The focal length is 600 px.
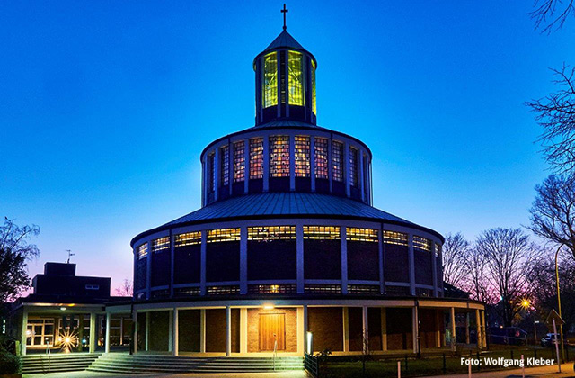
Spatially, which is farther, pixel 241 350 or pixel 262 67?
pixel 262 67

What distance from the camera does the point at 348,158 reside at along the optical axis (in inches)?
1911

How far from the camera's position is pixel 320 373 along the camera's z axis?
84.4 feet

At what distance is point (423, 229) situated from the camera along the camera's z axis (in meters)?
45.0

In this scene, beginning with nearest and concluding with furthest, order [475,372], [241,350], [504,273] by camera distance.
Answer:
[475,372]
[241,350]
[504,273]

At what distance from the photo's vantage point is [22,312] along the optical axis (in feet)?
130

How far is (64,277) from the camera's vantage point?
7538 centimetres

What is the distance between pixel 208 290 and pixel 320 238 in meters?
8.37

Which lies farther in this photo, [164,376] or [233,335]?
[233,335]

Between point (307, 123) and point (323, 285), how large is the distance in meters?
17.5

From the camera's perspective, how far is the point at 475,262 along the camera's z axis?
77.9 m

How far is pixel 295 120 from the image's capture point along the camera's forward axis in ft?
171

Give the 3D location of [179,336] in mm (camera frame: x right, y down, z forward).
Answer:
(-6832, 9269, 37781)

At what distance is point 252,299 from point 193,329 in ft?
18.4

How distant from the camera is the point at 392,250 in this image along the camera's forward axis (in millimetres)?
41938

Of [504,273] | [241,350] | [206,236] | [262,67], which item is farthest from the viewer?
[504,273]

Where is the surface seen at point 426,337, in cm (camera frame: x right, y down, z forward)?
(919, 985, 3966)

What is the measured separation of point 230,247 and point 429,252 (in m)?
15.7

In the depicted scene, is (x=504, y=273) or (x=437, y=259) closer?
(x=437, y=259)

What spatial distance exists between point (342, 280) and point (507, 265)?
1616 inches

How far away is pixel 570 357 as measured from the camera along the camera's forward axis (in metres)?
37.2

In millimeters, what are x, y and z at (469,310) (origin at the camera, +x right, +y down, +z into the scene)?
(13066, 8743, 43000)

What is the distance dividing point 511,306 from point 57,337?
180 feet
